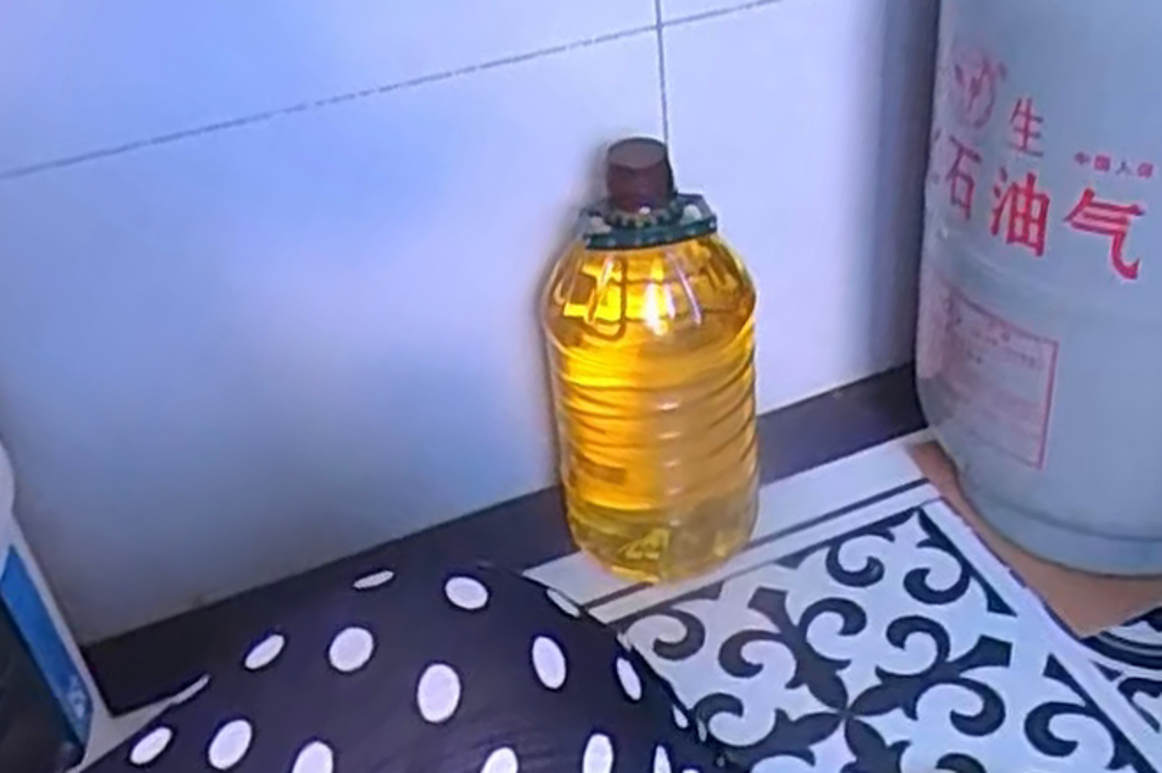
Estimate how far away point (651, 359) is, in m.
0.846
